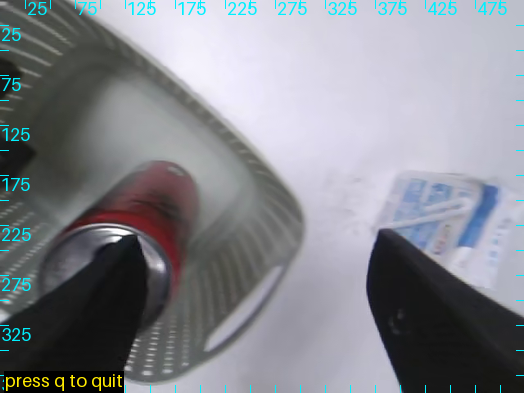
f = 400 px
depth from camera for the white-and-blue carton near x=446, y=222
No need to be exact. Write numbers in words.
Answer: twenty-five centimetres
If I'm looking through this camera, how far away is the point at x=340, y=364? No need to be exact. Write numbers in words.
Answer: thirty-four centimetres
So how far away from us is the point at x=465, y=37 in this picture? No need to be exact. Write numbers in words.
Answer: thirty-three centimetres
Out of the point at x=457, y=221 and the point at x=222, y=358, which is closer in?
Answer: the point at x=457, y=221
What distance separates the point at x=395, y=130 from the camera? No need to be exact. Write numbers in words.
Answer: thirty-three centimetres
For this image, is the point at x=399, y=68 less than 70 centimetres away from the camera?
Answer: yes
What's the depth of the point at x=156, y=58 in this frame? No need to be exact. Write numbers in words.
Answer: thirty centimetres
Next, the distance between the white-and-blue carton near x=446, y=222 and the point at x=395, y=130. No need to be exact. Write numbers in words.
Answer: ten centimetres
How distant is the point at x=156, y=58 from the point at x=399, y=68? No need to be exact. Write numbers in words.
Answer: nineteen centimetres
